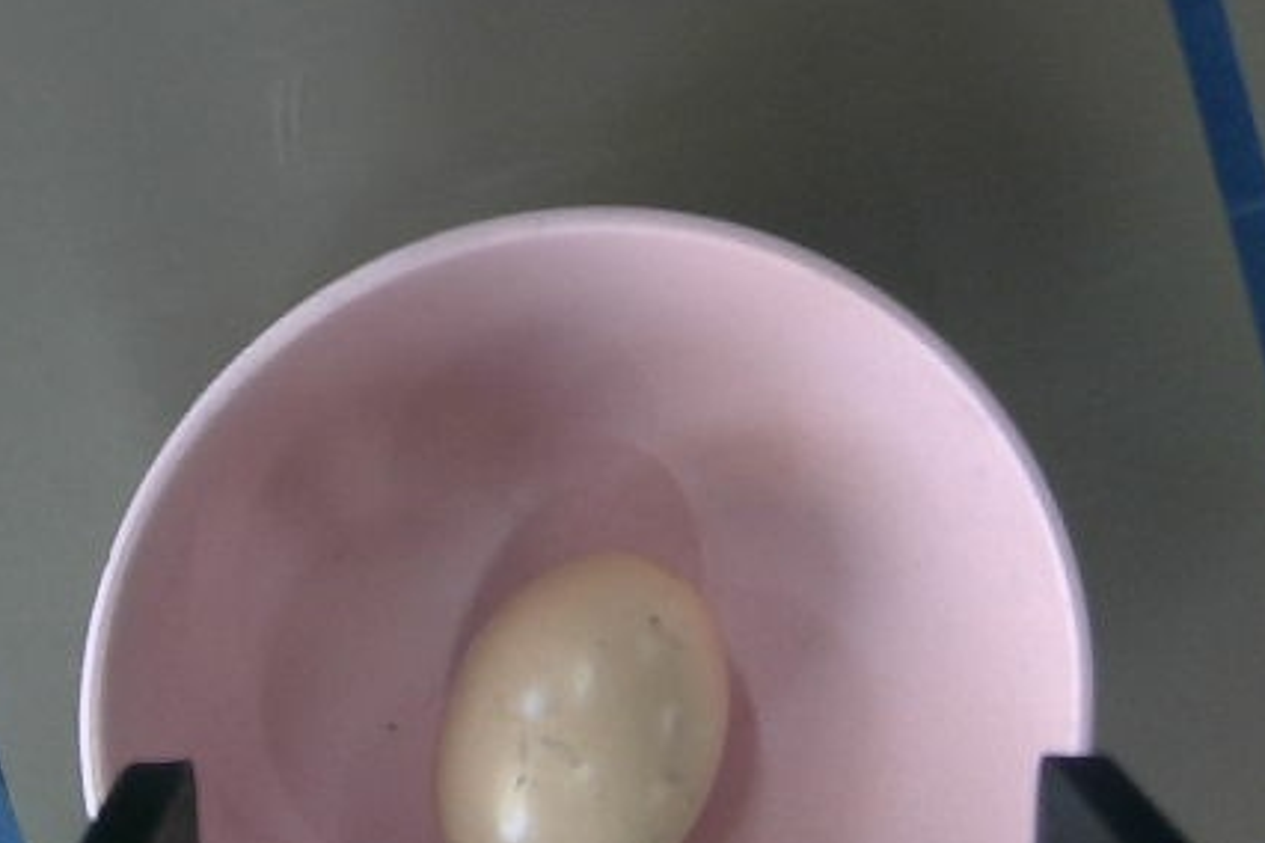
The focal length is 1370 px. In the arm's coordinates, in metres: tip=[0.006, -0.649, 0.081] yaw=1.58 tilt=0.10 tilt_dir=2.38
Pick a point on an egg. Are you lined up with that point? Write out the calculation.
Egg: pixel (589, 702)
Going straight down, the gripper lands at: (562, 673)
Offset right in the picture ≈ 0.004 m
Offset up in the picture ≈ -0.004 m
Picture right, in the arm's axes = (cos(yaw), sin(yaw)) = (cos(1.58), sin(1.58)) = (-0.009, 1.000)
Picture up, in the arm's axes = (-sin(yaw), cos(yaw)) = (-1.000, -0.009)
Move = offset right × picture right + offset up × picture up = 0.004 × (-0.009, 1.000) + (-0.004) × (-1.000, -0.009) = (0.004, 0.004) m
New position = tip + move = (0.006, -0.649) + (0.004, 0.004) = (0.010, -0.645) m
Length of the move = √(0.004² + 0.004²) = 0.006 m
Lined up (within 0.02 m)? 0.006 < 0.02, so yes
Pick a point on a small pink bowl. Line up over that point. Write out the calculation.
Small pink bowl: pixel (535, 390)
Going straight down, the gripper lands at: (562, 673)
Offset right in the picture ≈ -0.002 m
Offset up in the picture ≈ 0.041 m
Picture right, in the arm's axes = (cos(yaw), sin(yaw)) = (cos(1.58), sin(1.58)) = (-0.009, 1.000)
Picture up, in the arm's axes = (-sin(yaw), cos(yaw)) = (-1.000, -0.009)
Move = offset right × picture right + offset up × picture up = -0.002 × (-0.009, 1.000) + 0.041 × (-1.000, -0.009) = (-0.041, -0.002) m
New position = tip + move = (0.006, -0.649) + (-0.041, -0.002) = (-0.035, -0.651) m
Length of the move = √((-0.041)² + (-0.002)²) = 0.041 m
Lined up already (within 0.02 m)? 0.041 ≥ 0.02, so no
